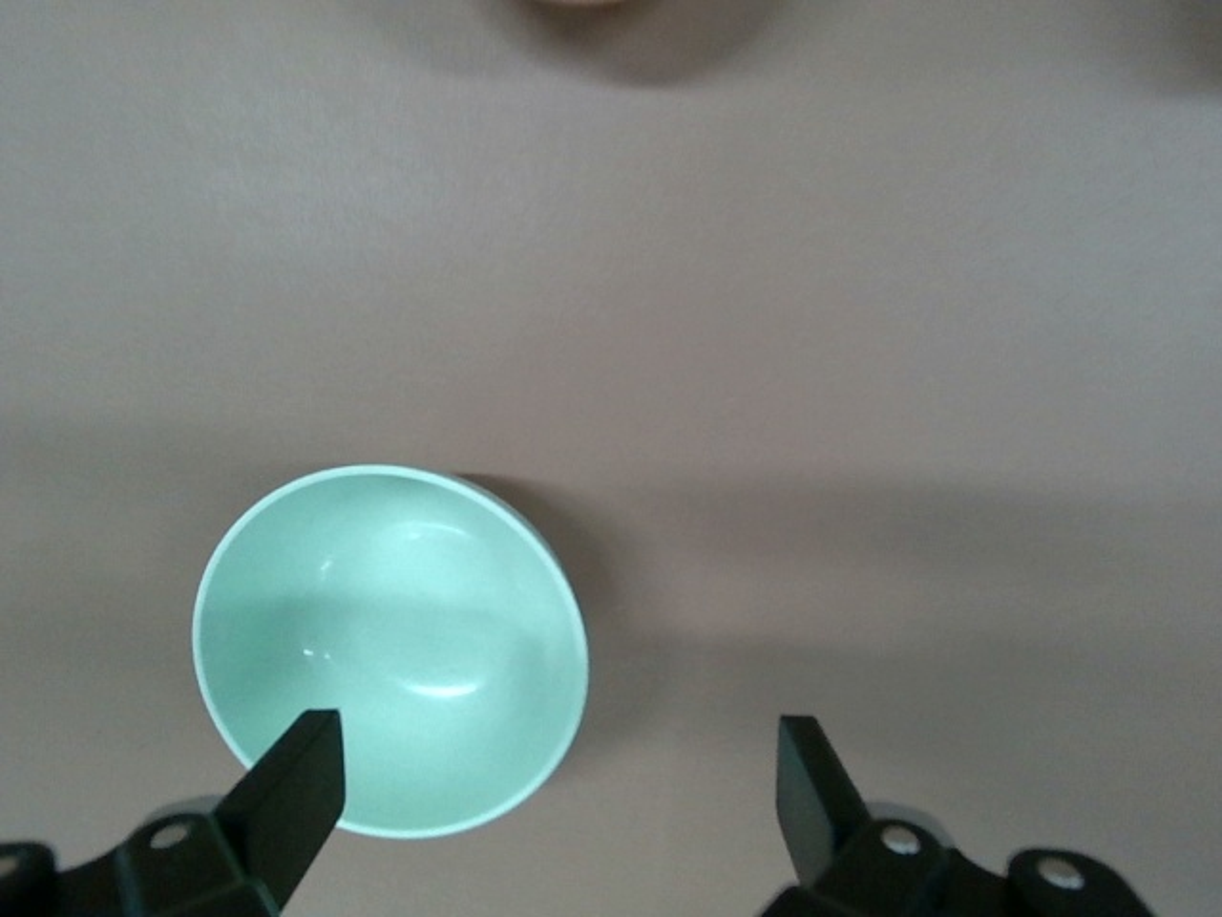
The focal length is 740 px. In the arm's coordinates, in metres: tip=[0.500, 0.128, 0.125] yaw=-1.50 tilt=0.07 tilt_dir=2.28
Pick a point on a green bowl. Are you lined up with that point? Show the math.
Green bowl: at (384, 593)
Spot straight below the gripper: (603, 561)
Offset right in the picture: about -0.088 m
Offset up in the picture: about -0.013 m
Picture right, in the arm's axes = (cos(yaw), sin(yaw)) = (cos(-1.50), sin(-1.50)) = (0.071, -0.997)
Picture up, in the arm's axes = (-sin(yaw), cos(yaw)) = (0.997, 0.071)
Move = offset right * picture right + offset up * picture up = -0.088 * (0.071, -0.997) + (-0.013) * (0.997, 0.071) = (-0.019, 0.087) m
Goal = tip + move = (0.500, 0.128) + (-0.019, 0.087) = (0.481, 0.215) m
Distance to move = sqrt((-0.019)^2 + 0.087^2) = 0.089 m
Lined up (within 0.02 m)? 0.089 >= 0.02, so no
